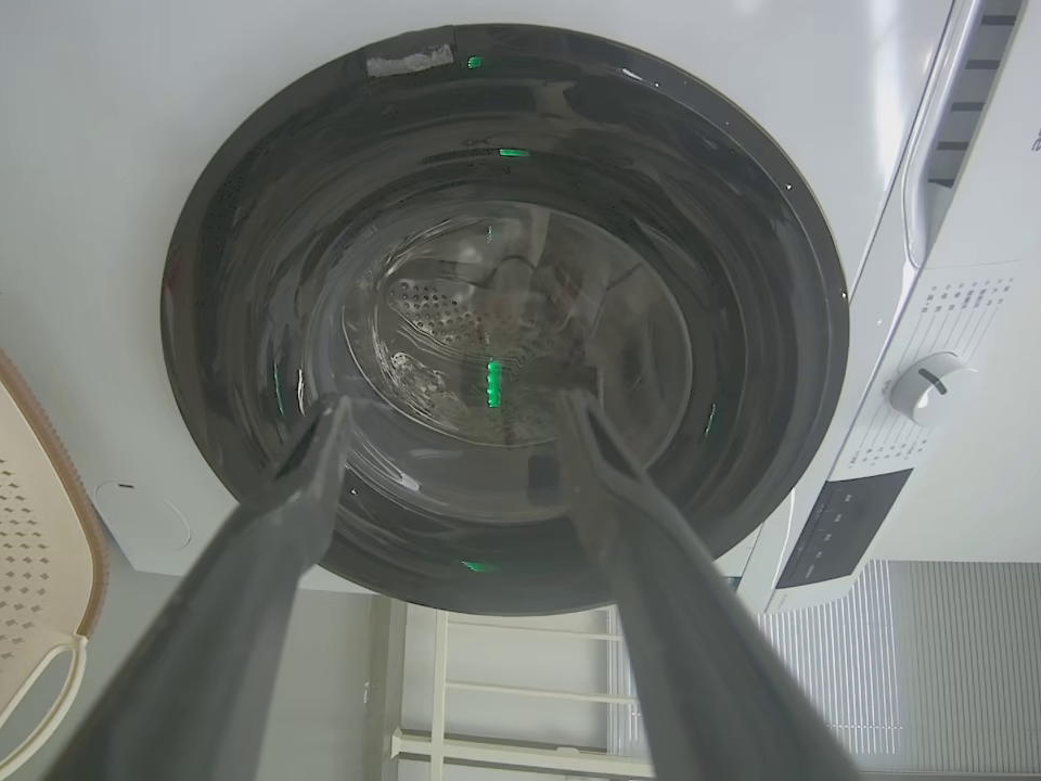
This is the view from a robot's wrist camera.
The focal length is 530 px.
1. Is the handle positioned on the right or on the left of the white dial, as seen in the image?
left
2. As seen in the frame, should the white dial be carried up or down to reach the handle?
down
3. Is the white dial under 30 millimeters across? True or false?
false
